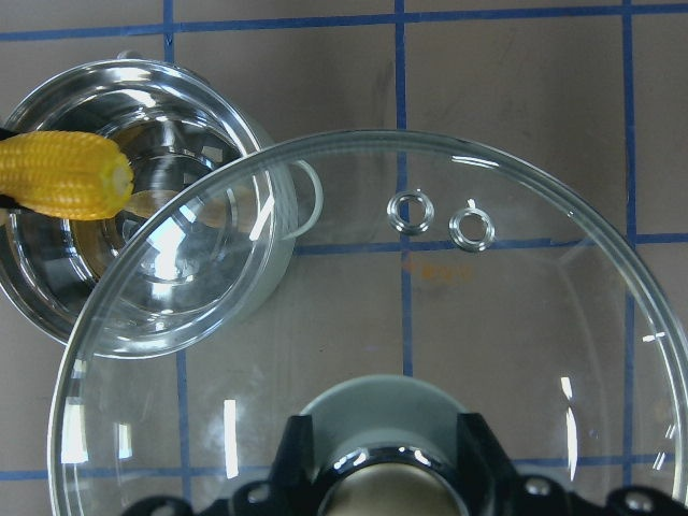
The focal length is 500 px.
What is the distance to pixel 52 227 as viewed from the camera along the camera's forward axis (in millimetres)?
439

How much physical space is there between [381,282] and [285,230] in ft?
0.478

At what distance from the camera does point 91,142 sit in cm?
31.8

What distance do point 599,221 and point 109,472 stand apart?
216mm

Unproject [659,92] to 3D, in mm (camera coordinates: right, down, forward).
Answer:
(315, -165, 504)

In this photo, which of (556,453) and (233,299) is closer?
(233,299)

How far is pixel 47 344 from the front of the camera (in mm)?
532

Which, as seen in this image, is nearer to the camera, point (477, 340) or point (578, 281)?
point (578, 281)

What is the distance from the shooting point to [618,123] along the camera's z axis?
507mm

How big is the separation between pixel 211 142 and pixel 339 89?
0.472ft

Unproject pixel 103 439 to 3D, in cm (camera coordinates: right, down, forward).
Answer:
(-10.3, 7.7, 20.6)

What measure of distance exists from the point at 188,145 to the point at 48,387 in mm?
309

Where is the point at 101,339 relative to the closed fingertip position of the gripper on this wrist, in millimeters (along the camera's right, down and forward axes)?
(-107, -28, 31)

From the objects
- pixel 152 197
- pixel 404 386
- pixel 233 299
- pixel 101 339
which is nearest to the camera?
pixel 404 386

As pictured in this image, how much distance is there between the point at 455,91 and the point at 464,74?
0.065ft

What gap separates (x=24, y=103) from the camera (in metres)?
0.388

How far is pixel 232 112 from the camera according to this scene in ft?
1.253

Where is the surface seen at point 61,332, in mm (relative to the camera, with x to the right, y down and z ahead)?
(-234, 63, 402)

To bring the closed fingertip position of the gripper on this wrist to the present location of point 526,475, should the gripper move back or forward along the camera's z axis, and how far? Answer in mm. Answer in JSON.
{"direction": "back", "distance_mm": 45}

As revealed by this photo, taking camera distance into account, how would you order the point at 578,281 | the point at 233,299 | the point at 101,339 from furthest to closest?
the point at 578,281, the point at 233,299, the point at 101,339

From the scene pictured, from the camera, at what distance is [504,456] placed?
12.7 cm

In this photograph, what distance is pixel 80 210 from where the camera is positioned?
1.058 feet

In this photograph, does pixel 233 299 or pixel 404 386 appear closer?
pixel 404 386

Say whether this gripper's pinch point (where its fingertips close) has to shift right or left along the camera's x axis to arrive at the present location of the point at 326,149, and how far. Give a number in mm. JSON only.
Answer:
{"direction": "left", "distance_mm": 20}

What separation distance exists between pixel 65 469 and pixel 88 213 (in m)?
0.191

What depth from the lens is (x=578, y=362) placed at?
0.484 metres

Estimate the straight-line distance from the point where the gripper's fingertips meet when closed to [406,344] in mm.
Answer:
350
